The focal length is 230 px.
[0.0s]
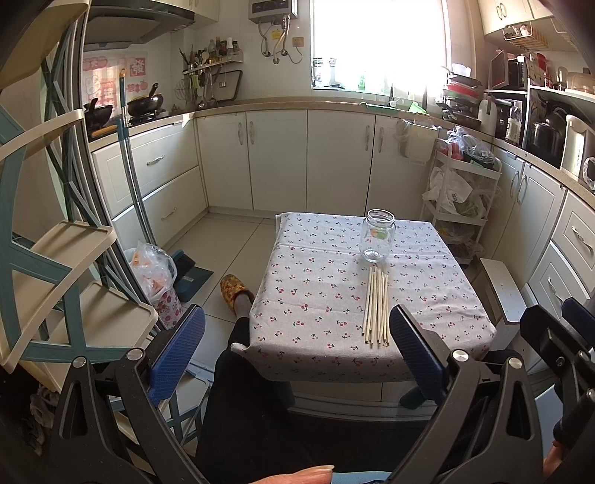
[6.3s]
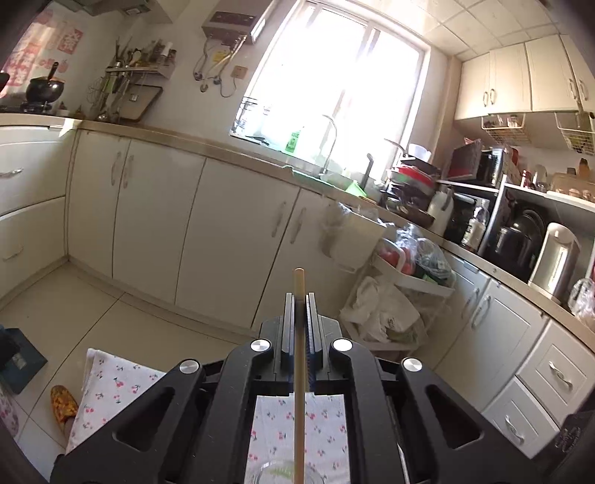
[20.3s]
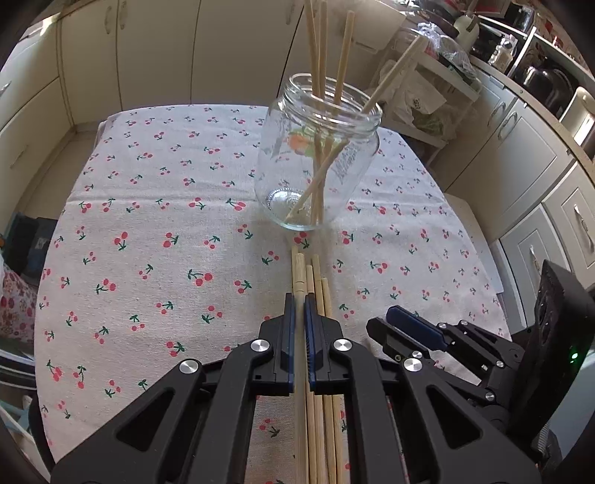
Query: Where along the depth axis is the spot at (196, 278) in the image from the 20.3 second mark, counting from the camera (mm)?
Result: 157 millimetres.
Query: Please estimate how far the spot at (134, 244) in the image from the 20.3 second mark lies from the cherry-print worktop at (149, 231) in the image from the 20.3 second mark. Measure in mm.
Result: 18 millimetres.
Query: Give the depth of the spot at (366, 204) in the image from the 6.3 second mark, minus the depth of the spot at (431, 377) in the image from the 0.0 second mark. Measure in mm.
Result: 773 millimetres.
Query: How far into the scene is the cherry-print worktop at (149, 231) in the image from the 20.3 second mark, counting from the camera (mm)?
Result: 164 millimetres.
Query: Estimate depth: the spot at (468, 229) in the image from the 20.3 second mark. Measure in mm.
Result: 593 millimetres.
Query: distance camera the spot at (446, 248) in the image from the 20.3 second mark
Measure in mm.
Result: 248 millimetres.
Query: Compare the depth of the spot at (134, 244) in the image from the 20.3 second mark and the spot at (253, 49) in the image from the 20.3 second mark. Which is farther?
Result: The spot at (253, 49) in the image from the 20.3 second mark.
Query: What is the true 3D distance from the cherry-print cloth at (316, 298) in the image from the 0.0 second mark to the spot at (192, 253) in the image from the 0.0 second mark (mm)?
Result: 1049 millimetres.
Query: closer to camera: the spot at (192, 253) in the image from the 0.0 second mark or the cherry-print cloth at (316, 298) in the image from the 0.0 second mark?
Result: The cherry-print cloth at (316, 298) in the image from the 0.0 second mark.
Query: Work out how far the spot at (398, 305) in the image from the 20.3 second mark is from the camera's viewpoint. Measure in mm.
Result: 189 millimetres.
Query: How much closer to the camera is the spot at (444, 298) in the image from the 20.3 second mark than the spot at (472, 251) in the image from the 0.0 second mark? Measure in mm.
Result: 844 millimetres.
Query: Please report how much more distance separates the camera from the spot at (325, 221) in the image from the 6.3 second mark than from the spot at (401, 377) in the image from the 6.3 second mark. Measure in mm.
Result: 784 millimetres.
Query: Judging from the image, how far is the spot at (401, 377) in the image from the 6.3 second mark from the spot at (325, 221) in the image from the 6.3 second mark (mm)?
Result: 797 millimetres.
